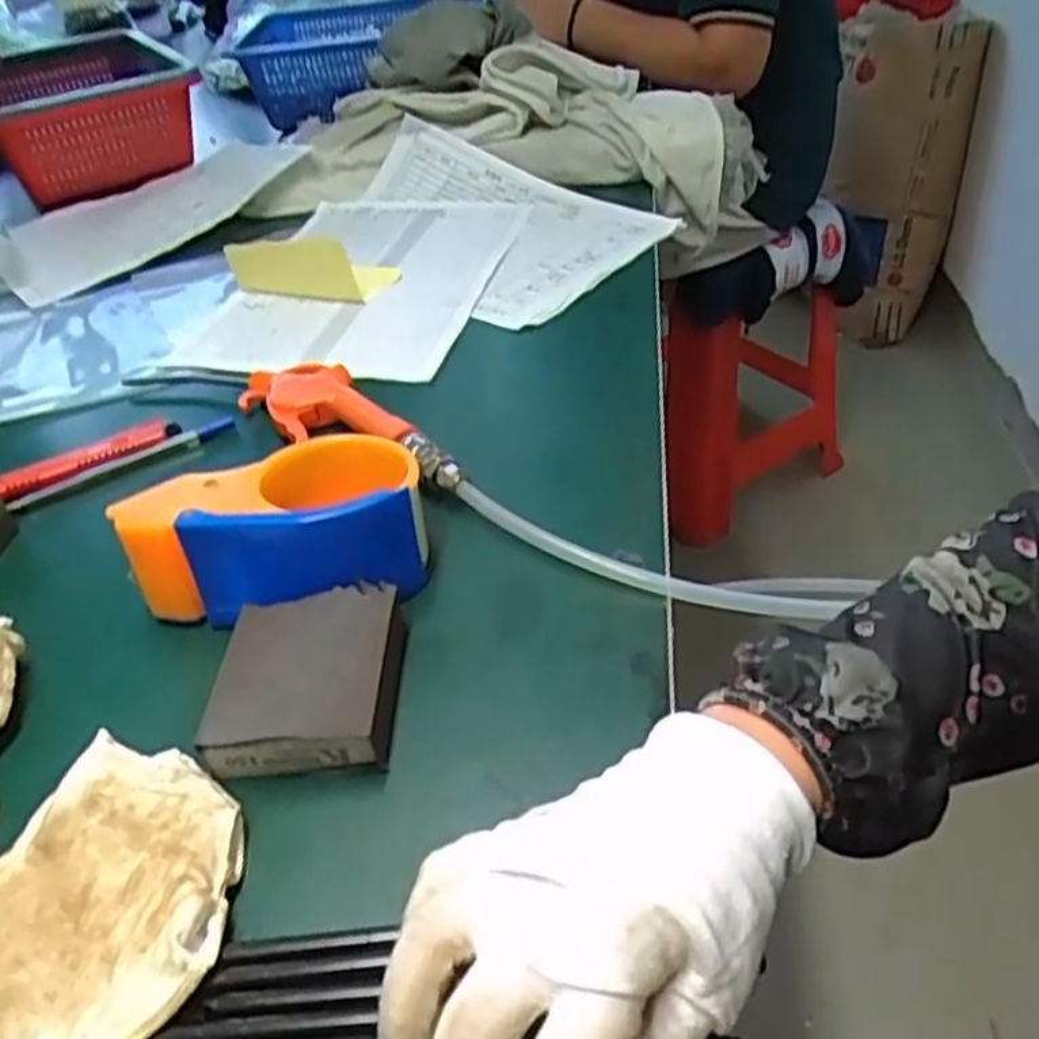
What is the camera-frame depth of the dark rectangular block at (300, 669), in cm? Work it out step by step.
Edges: (214, 681), (399, 681)
Real size across the view ~ 7.7 cm
Size in the image = 399 - 214 = 185 px
Focal length ~ 900 px
Depth = focal length * real size / size in the image = 900 * 7.7 / 185 = 37.5 cm
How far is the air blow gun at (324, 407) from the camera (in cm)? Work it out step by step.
Edges: (238, 403), (461, 473)
Real size across the view ~ 13.7 cm
Size in the image = sqrt((461 - 238)**2 + (473 - 403)**2) = 234 px
Depth = focal length * real size / size in the image = 900 * 13.7 / 234 = 52.7 cm
